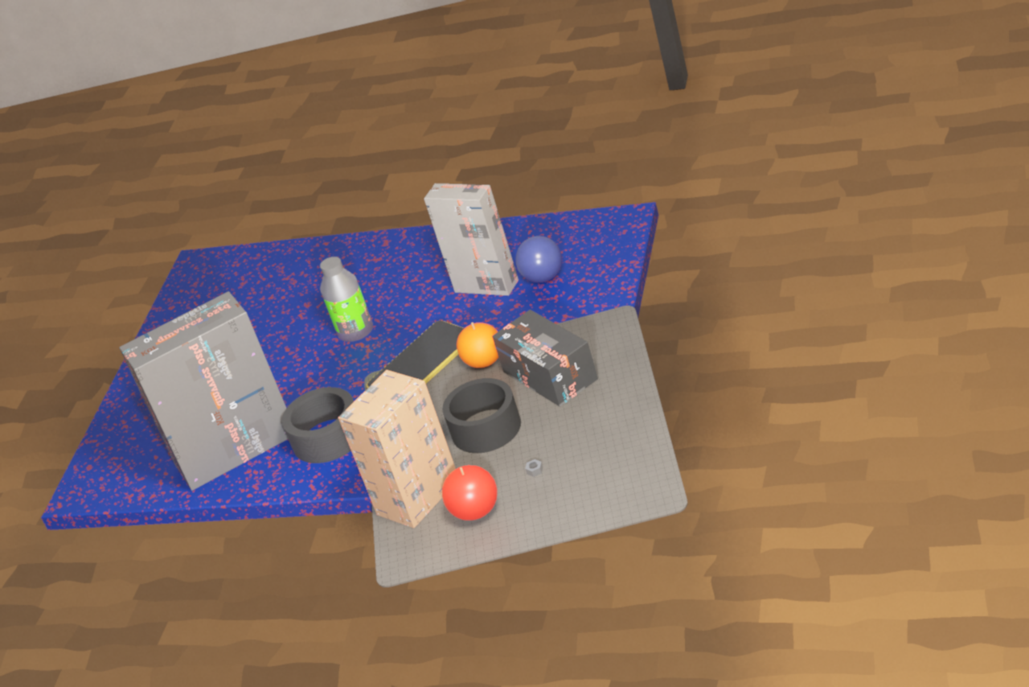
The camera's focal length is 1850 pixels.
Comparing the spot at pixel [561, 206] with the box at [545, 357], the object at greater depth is the spot at pixel [561, 206].
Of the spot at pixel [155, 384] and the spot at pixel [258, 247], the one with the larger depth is the spot at pixel [258, 247].
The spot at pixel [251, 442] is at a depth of 8.2 feet.
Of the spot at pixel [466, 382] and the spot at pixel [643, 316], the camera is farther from the spot at pixel [643, 316].
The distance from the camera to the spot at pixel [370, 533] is 10.7 feet.
